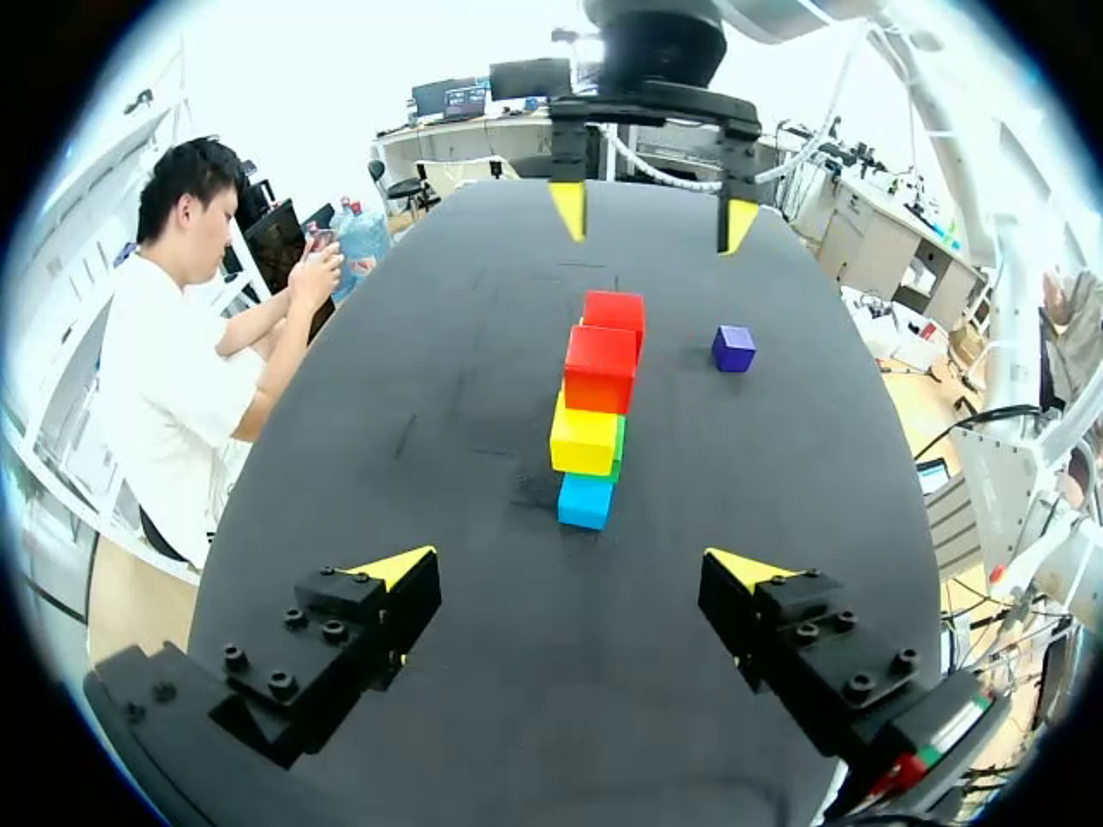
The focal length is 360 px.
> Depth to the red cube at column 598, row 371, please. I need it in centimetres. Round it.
16 centimetres
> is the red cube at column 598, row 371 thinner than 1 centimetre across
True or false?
false
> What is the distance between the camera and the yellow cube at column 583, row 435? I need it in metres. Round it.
0.17 metres
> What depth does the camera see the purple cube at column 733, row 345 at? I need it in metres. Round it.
0.29 metres
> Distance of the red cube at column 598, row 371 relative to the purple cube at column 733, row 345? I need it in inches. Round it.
8 inches
